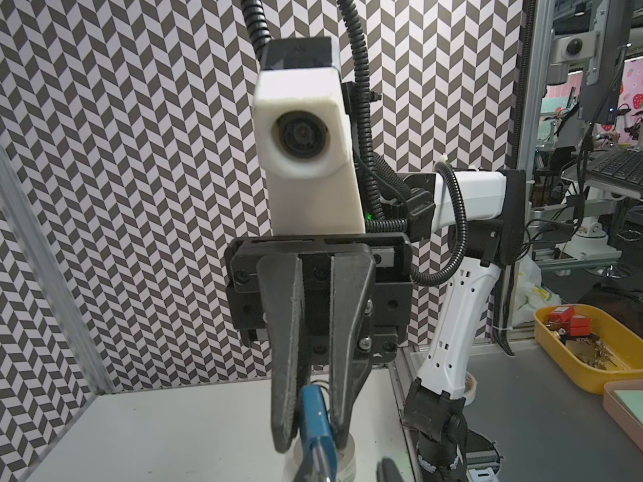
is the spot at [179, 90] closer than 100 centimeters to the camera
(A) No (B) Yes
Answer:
B
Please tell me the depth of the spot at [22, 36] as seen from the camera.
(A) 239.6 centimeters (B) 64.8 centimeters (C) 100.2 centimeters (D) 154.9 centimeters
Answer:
B
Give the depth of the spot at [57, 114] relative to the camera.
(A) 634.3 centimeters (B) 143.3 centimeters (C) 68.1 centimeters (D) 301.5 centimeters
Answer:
C
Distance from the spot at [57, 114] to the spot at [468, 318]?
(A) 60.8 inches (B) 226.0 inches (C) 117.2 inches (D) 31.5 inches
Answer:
D
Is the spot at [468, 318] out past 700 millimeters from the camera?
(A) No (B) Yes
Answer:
A
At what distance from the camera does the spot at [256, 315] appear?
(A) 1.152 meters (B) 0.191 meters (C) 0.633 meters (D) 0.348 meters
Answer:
B
